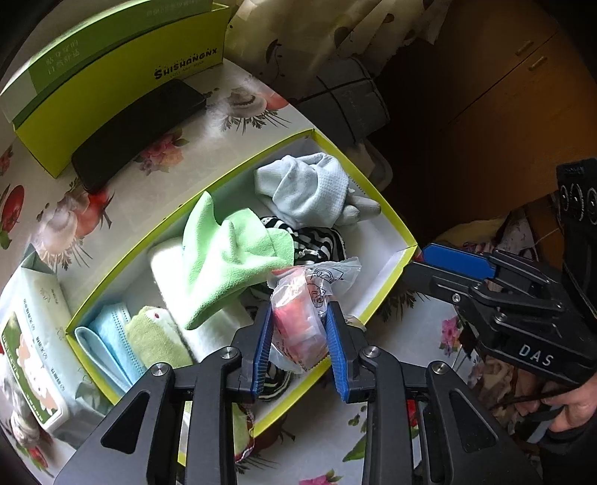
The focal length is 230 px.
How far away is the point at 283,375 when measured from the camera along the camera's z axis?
0.152 meters

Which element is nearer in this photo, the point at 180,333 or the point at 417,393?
the point at 417,393

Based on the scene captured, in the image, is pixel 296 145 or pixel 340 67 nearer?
pixel 296 145

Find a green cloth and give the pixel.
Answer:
(231,254)

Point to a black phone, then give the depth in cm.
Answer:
[138, 131], 17.2 cm

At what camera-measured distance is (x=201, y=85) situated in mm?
215

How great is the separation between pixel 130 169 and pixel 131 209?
0.045m

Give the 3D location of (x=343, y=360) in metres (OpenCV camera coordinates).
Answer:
(0.017, 0.040, 0.075)

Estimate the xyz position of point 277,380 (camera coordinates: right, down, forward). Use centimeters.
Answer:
(-1.4, 9.5, 14.8)

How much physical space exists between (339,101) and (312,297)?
0.530 metres

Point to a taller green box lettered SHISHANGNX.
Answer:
[112,75]

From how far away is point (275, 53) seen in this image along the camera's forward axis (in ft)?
0.918

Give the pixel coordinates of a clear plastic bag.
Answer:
(299, 321)

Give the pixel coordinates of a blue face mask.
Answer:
(116, 336)

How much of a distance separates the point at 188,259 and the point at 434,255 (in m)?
0.173

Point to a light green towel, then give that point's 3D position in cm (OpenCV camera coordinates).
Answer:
(157, 336), at (-7.8, 4.8, 10.4)

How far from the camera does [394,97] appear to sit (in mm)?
615

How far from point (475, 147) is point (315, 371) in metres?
0.854

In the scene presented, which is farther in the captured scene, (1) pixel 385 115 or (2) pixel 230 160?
(1) pixel 385 115

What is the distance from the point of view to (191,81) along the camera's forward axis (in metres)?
0.213

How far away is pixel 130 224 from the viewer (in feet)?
0.532

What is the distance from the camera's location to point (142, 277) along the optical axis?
14.7cm

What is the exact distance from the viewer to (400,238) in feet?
0.681
